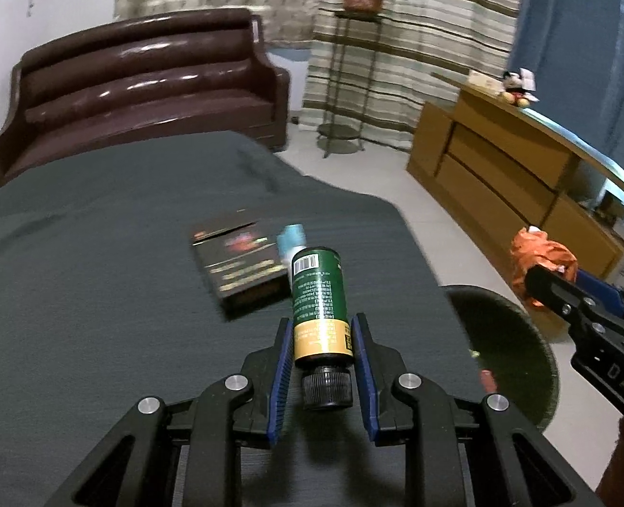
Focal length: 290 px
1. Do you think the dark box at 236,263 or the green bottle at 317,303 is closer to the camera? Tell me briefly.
The green bottle, by the look of it.
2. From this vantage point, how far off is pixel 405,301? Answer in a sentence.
It's about 20.7 centimetres away.
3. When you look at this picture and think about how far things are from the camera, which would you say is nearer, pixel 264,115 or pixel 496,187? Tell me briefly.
pixel 496,187
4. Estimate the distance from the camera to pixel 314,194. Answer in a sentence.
That's 31.9 centimetres.
